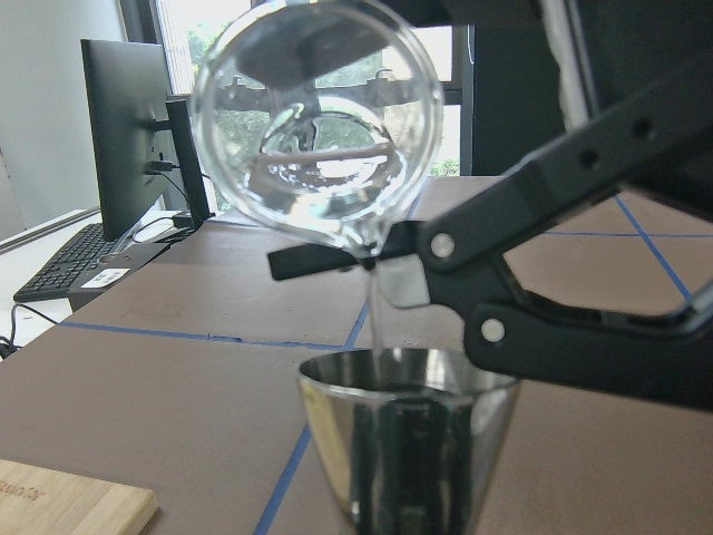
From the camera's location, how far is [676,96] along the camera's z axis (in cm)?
8.7

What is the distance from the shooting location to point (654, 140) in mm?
91

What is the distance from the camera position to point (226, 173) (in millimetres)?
117

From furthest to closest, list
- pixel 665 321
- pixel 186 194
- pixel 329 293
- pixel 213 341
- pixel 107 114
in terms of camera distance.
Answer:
pixel 186 194, pixel 107 114, pixel 329 293, pixel 213 341, pixel 665 321

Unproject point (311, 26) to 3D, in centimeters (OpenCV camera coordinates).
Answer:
(-1.0, -5.1, 10.8)

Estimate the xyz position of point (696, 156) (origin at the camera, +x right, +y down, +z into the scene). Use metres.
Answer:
(0.060, -0.020, 0.091)

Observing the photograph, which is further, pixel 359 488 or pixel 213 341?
pixel 213 341

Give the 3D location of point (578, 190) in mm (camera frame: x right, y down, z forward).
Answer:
(43, -15, 99)

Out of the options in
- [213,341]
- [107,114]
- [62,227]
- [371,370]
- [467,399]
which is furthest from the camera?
[62,227]

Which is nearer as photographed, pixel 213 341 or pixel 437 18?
pixel 437 18

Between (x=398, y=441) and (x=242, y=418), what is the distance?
15.51 inches

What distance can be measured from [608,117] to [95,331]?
0.70 metres

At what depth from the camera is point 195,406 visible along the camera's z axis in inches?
20.21

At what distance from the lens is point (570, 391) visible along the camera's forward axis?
0.50 metres

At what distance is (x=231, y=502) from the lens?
402 millimetres

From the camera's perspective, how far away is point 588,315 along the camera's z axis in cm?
11.1

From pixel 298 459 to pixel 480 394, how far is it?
337mm

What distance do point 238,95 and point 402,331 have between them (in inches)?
20.74

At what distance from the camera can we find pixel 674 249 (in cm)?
78.9

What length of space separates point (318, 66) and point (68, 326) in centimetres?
69.1

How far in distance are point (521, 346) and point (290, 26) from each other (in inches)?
3.26

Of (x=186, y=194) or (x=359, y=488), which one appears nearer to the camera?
(x=359, y=488)

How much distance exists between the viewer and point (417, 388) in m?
0.19
